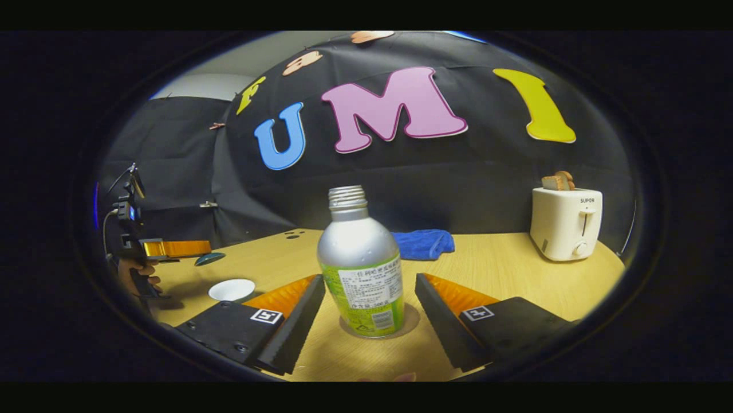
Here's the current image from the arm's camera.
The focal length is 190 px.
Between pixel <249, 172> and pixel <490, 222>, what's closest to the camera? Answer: pixel <490, 222>
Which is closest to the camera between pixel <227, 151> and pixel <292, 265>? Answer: pixel <292, 265>
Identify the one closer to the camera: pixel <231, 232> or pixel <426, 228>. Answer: pixel <426, 228>
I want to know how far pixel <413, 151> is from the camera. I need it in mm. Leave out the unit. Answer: 428
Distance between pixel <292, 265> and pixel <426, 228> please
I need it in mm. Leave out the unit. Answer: 372
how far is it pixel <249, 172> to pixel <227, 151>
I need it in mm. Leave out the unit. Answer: 314
